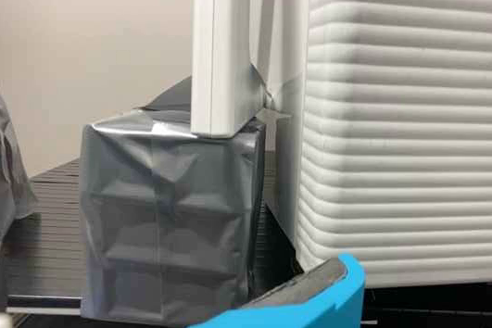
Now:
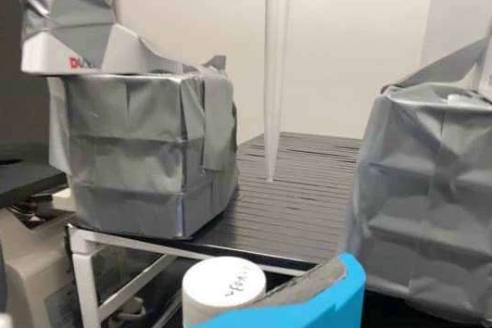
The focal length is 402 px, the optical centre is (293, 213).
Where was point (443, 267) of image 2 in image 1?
[188, 289]
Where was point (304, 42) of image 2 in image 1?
[133, 52]
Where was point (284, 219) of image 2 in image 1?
[71, 249]
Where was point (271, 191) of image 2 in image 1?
[73, 217]
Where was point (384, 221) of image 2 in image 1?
[122, 251]
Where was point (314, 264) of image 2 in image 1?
[80, 300]
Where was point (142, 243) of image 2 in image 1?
out of view
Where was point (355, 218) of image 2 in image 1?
[92, 250]
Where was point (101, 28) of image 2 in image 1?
out of view
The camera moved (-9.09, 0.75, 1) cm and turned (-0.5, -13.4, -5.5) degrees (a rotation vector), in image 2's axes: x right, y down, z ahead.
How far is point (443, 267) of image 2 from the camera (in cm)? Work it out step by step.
Same point in image 1: (188, 289)
Lens distortion: small
With the camera's turn undone = (188, 289) rotated by (0.5, 13.4, 5.5) degrees = (278, 277)
Shift in x = 278 - 443 = -165 px
Pixels from centre = 278 - 293 = -15 px
Depth = (focal length * move right - pixels from centre * move ahead) / shift = (402 * (-9.09) - (-15) * 1) / (-165) = (-3654.18 - (-15)) / (-165) = -3639.18 / (-165) = 22.1 cm
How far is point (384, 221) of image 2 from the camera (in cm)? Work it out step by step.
Same point in image 1: (122, 251)
Lens distortion: small
With the camera's turn undone = (122, 251) rotated by (0.5, 13.4, 5.5) degrees = (222, 234)
Shift in x = 222 - 384 = -162 px
Pixels from centre = 222 - 293 = -71 px
Depth = (focal length * move right - pixels from centre * move ahead) / shift = (402 * (-9.09) - (-71) * 1) / (-162) = (-3654.18 - (-71)) / (-162) = -3583.18 / (-162) = 22.1 cm
